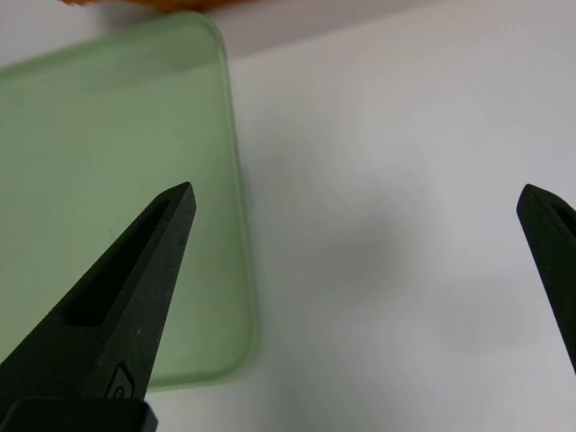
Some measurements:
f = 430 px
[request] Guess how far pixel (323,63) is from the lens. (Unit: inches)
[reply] approx. 11.8in
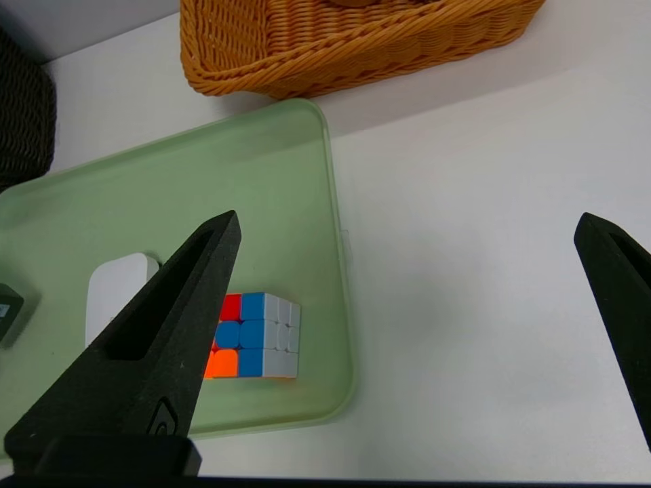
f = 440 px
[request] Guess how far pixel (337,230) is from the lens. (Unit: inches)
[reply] approx. 13.8in
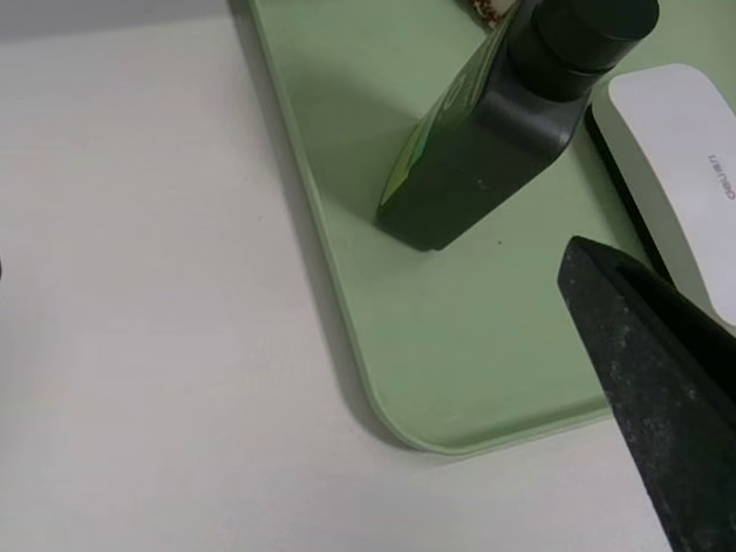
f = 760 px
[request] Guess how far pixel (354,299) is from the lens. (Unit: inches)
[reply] approx. 13.1in
